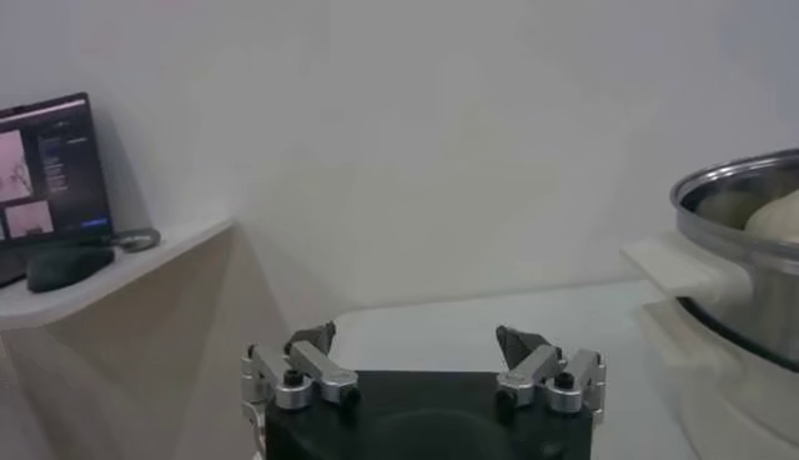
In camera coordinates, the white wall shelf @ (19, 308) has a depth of 45.1 centimeters.
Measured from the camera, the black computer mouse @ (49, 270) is 49.8 centimeters away.
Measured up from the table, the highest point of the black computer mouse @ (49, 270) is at 24.9 centimeters.
